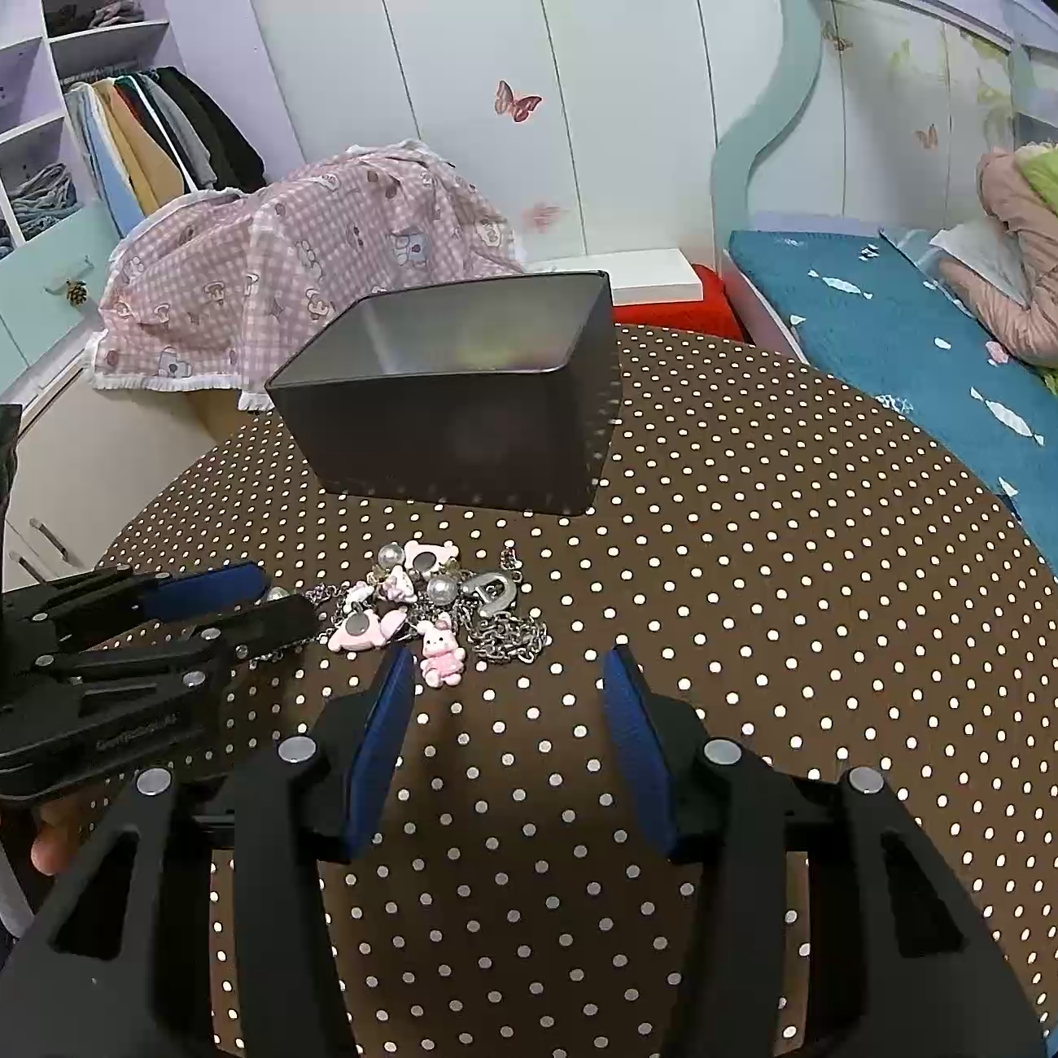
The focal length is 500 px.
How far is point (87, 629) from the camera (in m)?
0.143
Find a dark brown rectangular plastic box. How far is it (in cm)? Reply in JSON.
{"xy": [483, 391], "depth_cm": 16.9}
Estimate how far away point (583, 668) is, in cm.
16.0
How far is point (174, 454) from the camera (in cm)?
90.7
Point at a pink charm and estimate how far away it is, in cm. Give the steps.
Location: (442, 655)
Edge pixels: (439, 615), (445, 684)
Size in the image = √((445 - 439)² + (684 - 615)²) = 69 px
True size ≈ 2.4 cm
Distance = focal length · true size / size in the image = 500 · 2.4 / 69 = 17.4 cm
